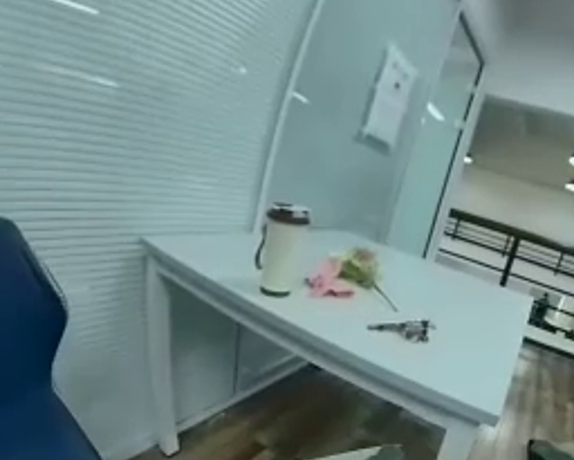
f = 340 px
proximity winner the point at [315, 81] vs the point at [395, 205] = The point at [315, 81].
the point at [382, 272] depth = 1099 mm.
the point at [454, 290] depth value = 1014 mm.
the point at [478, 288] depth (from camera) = 1102 mm.
